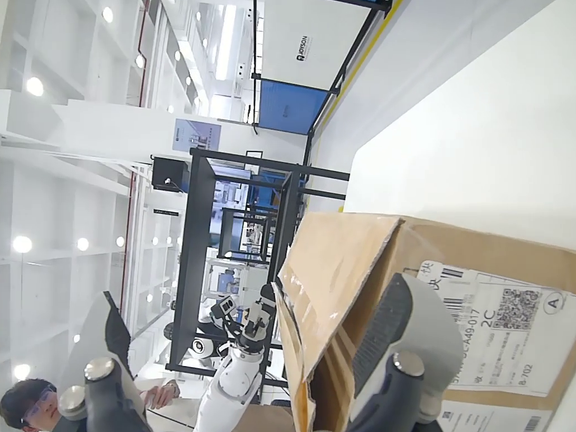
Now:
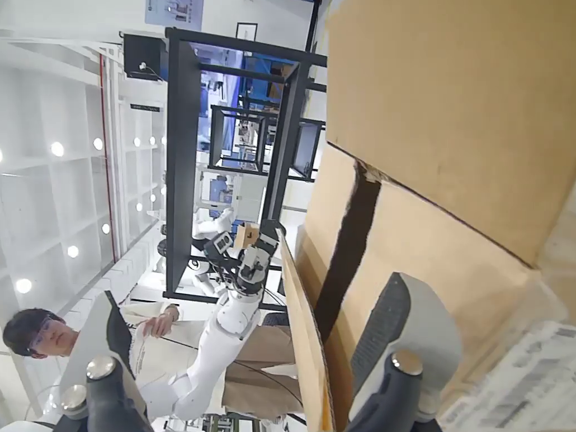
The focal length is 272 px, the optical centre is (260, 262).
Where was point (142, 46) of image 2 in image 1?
[168, 166]
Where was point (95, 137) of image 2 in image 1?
[118, 236]
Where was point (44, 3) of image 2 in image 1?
[93, 129]
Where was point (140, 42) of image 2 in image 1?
[167, 163]
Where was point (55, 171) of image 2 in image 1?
[77, 263]
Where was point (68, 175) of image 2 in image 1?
[88, 267]
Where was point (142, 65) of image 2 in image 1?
[167, 180]
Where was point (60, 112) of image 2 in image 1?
[90, 214]
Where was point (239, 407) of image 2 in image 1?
out of view
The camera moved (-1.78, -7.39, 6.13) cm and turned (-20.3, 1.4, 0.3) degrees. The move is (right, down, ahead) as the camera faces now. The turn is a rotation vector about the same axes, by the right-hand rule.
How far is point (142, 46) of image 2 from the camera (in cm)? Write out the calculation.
Match in image 1: (168, 166)
Lens distortion: too large to triangulate
Depth by eye ≈ 291.4 cm
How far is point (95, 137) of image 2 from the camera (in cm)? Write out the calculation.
Match in image 1: (118, 236)
Lens distortion: too large to triangulate
Depth by eye ≈ 476.8 cm
